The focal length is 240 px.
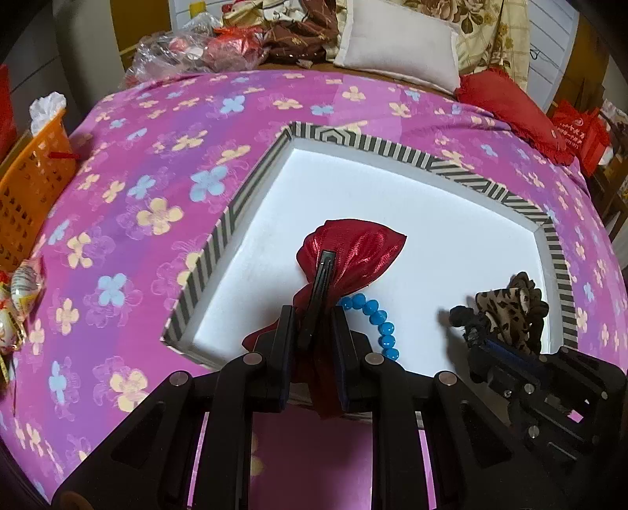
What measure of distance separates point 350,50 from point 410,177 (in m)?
0.586

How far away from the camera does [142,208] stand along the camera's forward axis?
0.604 feet

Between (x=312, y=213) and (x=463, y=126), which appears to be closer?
(x=312, y=213)

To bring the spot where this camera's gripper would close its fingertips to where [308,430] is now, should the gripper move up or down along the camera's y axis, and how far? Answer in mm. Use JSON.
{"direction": "down", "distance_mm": 73}

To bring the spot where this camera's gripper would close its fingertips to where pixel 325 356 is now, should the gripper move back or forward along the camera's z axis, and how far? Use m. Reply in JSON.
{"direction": "back", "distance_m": 0.020}

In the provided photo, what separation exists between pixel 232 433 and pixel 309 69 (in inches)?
29.33

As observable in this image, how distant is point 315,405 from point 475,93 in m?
0.801

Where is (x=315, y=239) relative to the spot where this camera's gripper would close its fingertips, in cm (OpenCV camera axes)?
(0.3, -4.4, 0.1)

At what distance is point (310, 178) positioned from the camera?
0.728ft

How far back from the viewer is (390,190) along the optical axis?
0.219m

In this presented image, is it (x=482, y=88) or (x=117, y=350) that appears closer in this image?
(x=117, y=350)

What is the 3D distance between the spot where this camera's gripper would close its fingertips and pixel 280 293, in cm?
4.2

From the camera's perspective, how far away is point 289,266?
0.578 ft

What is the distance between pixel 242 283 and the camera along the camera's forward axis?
0.549ft

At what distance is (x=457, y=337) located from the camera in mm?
152

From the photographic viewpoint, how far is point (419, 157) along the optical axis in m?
0.207

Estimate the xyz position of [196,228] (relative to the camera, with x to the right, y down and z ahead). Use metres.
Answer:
(-0.100, -0.025, 0.194)

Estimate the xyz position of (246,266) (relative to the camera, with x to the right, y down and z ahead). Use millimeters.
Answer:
(-47, 7, 174)

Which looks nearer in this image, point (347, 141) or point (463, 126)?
point (347, 141)

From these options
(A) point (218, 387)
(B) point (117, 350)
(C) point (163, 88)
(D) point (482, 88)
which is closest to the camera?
(A) point (218, 387)

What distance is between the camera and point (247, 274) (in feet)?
0.562

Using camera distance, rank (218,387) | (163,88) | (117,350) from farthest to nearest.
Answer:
(163,88) → (117,350) → (218,387)

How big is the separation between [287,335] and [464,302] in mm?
153

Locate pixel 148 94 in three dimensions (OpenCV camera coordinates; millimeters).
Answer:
(-379, -378, 372)

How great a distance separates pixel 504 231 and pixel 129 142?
20.76 inches

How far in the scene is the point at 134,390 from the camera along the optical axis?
0.122 metres

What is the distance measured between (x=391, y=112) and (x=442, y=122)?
0.266 ft
